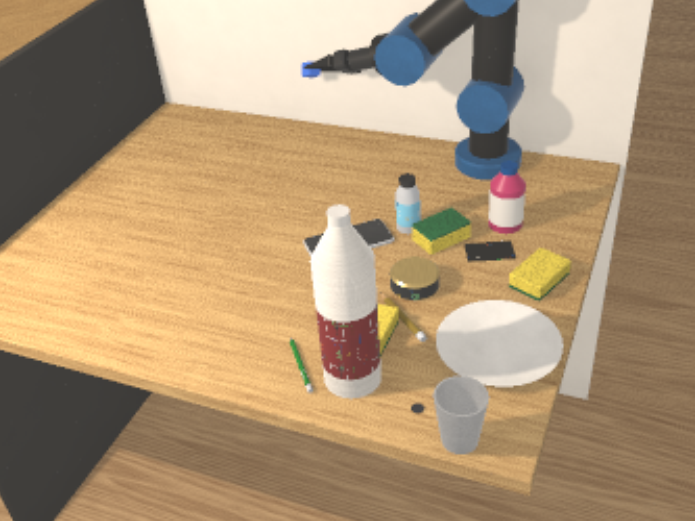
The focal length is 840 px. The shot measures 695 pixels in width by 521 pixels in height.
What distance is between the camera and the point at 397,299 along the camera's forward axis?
4.678 feet

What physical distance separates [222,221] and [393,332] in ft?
1.542

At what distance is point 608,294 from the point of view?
2.450 metres

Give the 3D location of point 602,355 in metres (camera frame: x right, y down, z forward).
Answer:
(0.685, 0.256, 2.258)

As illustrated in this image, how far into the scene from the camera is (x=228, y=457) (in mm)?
2063

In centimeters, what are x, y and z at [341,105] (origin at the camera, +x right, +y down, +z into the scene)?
(-1.4, -34.9, 188.3)

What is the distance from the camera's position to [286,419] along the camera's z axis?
1237mm

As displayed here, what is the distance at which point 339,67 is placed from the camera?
171.3cm

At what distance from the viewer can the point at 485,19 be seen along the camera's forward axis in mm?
1524

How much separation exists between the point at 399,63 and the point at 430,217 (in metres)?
0.311

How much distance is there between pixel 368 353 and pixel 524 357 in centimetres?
25.8

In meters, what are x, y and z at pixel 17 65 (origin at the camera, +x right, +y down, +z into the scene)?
(-0.627, -0.371, 1.587)

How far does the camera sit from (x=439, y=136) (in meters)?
1.835

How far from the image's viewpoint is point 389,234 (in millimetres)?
1560

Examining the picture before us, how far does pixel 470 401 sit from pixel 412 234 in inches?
17.98

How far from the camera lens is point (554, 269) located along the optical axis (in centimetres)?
141.3
